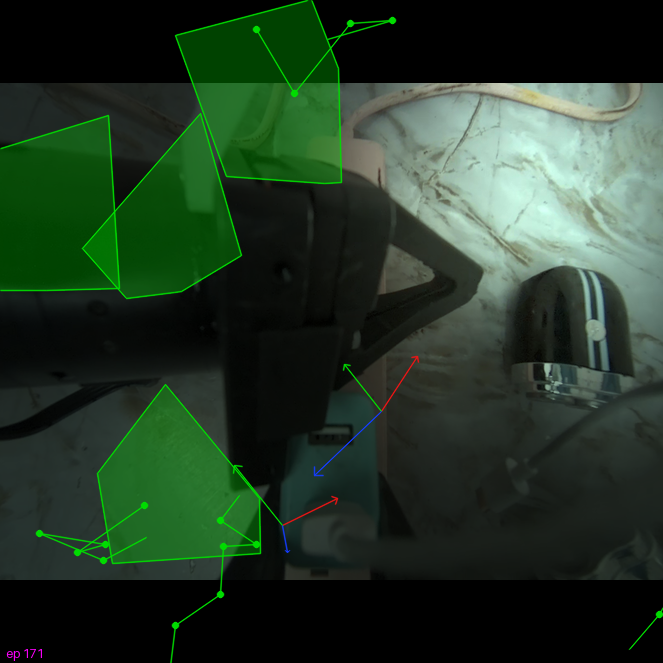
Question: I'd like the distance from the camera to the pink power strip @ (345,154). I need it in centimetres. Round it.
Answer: 15 centimeters

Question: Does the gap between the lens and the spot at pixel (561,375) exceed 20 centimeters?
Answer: no

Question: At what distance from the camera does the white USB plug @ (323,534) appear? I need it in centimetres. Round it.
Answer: 6 centimeters

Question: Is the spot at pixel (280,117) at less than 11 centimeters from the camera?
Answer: no

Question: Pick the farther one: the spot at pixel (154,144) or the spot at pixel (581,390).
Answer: the spot at pixel (154,144)

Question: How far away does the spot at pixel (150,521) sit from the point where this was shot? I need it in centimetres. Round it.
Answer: 14 centimeters

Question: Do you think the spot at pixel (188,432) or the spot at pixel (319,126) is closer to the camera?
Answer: the spot at pixel (188,432)

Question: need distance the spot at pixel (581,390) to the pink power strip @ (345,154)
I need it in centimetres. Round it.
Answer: 17 centimeters

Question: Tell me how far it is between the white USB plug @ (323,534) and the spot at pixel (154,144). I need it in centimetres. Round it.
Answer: 22 centimeters

